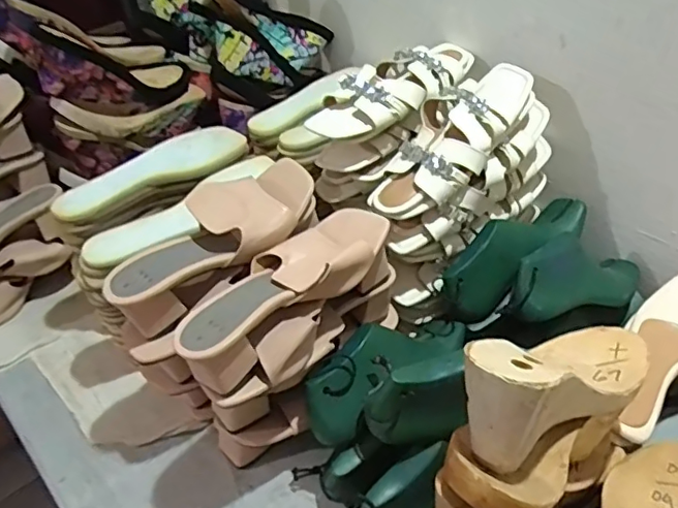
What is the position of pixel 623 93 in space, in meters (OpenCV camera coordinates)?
(0.323, -0.182, 0.635)

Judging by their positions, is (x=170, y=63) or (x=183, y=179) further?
(x=170, y=63)

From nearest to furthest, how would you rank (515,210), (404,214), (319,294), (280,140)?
1. (319,294)
2. (404,214)
3. (515,210)
4. (280,140)

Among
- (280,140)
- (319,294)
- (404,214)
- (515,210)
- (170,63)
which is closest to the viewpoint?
(319,294)

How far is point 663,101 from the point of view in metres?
0.610

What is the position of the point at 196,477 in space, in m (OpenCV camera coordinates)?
(-0.157, 0.249, 0.653)

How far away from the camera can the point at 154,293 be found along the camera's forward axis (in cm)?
55.2

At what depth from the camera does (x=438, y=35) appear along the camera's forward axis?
81.8 cm

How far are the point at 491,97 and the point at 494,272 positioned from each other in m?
0.204

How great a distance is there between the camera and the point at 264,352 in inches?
21.10

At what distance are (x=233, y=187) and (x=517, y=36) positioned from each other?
0.403 metres

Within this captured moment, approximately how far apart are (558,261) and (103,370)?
580 mm

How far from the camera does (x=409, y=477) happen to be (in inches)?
22.33

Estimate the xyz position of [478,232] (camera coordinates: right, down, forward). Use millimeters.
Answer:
(174, -26, 711)

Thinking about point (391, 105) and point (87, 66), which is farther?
point (87, 66)

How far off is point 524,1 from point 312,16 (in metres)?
0.427

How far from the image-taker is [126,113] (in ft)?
2.913

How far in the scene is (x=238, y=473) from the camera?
65.2 centimetres

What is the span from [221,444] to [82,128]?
46.3 cm

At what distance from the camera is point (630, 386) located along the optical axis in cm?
45.1

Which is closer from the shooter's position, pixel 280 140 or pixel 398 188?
pixel 398 188

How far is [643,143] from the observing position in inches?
25.67

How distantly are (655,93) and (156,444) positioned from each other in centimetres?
68.9
